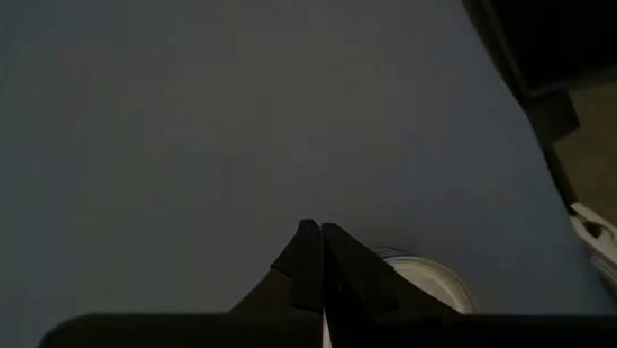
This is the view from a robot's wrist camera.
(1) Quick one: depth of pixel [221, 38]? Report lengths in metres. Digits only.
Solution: 0.199
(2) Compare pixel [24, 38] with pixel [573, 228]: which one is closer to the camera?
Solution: pixel [24, 38]
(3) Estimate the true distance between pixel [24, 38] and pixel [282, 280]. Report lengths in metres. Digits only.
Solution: 0.201
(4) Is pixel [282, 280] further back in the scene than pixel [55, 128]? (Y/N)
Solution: N
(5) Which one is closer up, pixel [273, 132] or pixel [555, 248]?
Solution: pixel [273, 132]
